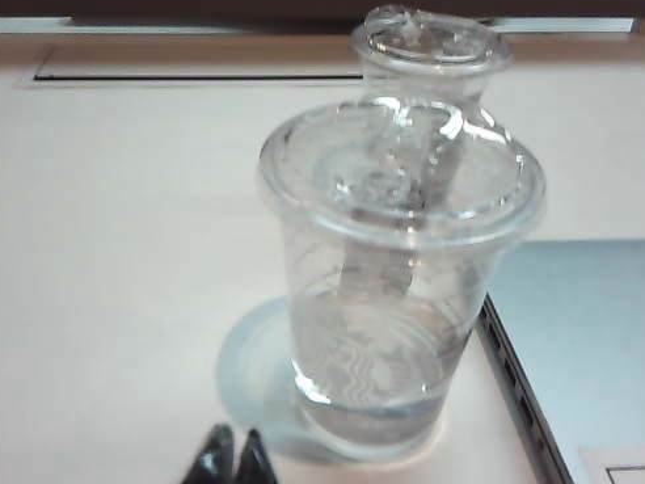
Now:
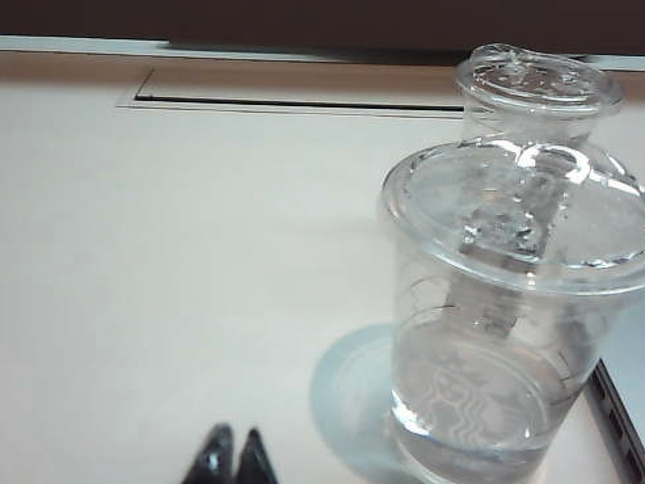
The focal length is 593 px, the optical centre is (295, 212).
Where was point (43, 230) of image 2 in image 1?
out of view
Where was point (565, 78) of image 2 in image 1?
[457, 37]
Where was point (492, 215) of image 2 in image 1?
[365, 174]
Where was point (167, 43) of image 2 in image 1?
[69, 20]
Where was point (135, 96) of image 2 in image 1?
[34, 76]
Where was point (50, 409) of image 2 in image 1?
out of view
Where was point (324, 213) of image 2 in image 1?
[232, 187]
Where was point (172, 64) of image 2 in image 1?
[74, 42]
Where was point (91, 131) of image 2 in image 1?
out of view
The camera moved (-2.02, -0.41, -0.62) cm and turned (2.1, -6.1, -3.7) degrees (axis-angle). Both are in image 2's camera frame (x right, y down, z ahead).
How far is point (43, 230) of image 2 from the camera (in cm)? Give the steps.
Match in image 1: out of view, so can't triangulate
Depth by eye ~ 40.9 cm
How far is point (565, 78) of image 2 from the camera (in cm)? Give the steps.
Match in image 1: (457, 37)
Lens distortion: small
With the camera's turn undone = (457, 37) rotated by (-2.1, 6.1, 3.7) degrees = (536, 68)
Shift in x = 536 - 565 = -29 px
Pixels from centre = 536 - 295 = 241 px
Depth = (focal length * move right - pixels from centre * move ahead) / shift = (593 * (-2.02) - 241 * (-0.62)) / (-29) = (-1197.86 - (-149.42)) / (-29) = -1048.44 / (-29) = 36.2 cm
